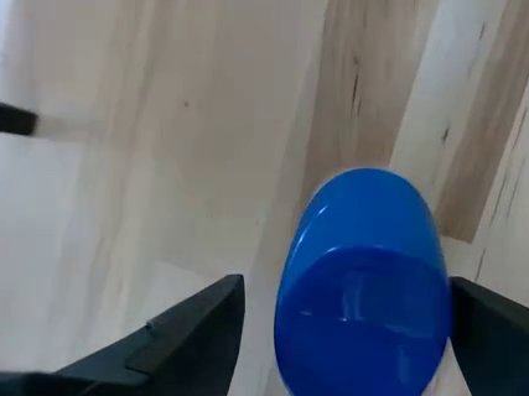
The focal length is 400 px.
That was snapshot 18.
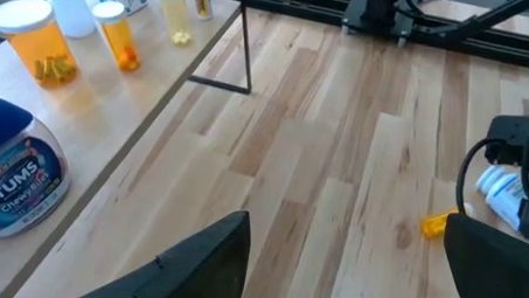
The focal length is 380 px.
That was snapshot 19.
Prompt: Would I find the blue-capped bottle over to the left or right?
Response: left

